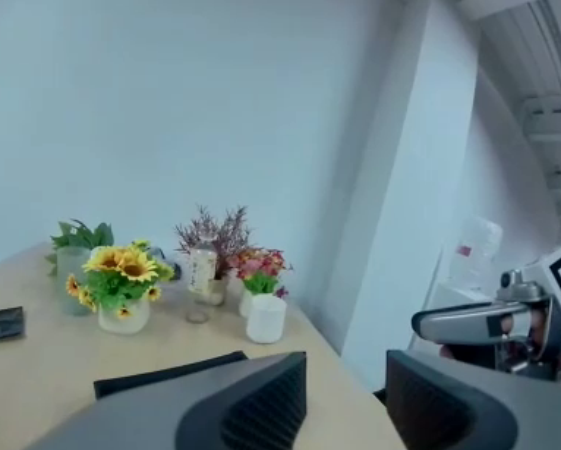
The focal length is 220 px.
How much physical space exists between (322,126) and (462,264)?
114.9cm

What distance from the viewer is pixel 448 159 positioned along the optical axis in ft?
3.071

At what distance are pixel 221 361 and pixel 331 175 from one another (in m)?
0.947

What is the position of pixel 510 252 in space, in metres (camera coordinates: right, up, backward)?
(2.592, -0.262, -1.643)

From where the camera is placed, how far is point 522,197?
1.588 meters

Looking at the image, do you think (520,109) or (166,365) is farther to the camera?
(520,109)

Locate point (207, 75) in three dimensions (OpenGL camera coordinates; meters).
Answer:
(-0.326, 0.606, -0.856)

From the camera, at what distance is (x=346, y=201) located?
109.3 cm

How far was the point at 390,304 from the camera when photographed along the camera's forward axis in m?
0.946

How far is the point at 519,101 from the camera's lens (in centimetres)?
137.4

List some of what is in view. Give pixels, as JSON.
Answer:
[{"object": "container", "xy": [164, 375]}]

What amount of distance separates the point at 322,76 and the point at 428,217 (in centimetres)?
87.8

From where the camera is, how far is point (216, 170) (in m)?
0.925

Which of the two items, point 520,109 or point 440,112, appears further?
point 520,109

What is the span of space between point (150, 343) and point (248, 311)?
0.256m

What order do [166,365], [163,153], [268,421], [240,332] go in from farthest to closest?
[163,153] > [240,332] > [166,365] > [268,421]

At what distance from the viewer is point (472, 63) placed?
90.5cm

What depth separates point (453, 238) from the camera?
1.140m
